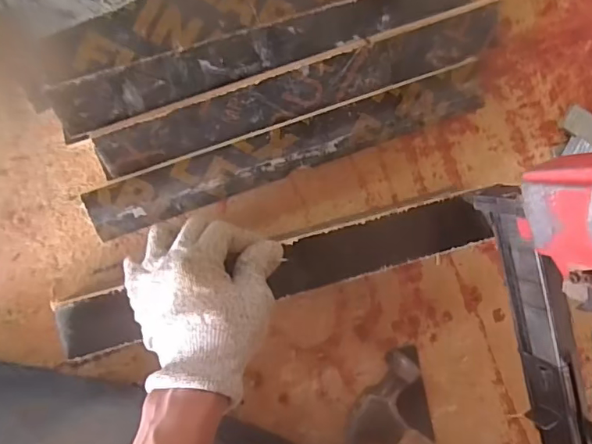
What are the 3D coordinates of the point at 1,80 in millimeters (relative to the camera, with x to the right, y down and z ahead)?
(-263, -129, 464)

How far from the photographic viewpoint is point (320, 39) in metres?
0.43

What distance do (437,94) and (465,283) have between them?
19.3cm

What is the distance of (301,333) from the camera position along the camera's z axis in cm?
50.6

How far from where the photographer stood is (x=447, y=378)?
1.709ft

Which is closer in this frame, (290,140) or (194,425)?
(194,425)

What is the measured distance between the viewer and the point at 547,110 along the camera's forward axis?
49.7 centimetres

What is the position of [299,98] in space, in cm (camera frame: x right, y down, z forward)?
(0.4, -11.1, 44.5)

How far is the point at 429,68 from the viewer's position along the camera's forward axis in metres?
0.45

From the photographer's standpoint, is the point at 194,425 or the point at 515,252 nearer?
the point at 194,425

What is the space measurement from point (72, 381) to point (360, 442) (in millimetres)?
264

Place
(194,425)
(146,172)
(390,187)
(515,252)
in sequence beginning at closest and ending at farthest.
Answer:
(194,425), (515,252), (146,172), (390,187)

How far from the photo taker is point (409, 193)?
499 mm

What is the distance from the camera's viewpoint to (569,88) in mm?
494

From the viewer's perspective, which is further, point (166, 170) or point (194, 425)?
point (166, 170)

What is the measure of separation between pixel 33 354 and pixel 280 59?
35.6cm

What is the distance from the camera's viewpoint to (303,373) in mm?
513

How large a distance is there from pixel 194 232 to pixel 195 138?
9.2cm

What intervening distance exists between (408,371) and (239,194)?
0.23m

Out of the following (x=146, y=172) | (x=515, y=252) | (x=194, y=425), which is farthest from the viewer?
(x=146, y=172)

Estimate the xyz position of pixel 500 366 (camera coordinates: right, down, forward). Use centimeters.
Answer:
(21.1, 14.6, 51.9)

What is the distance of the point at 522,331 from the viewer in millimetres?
416

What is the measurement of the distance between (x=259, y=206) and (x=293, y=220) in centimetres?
3.5
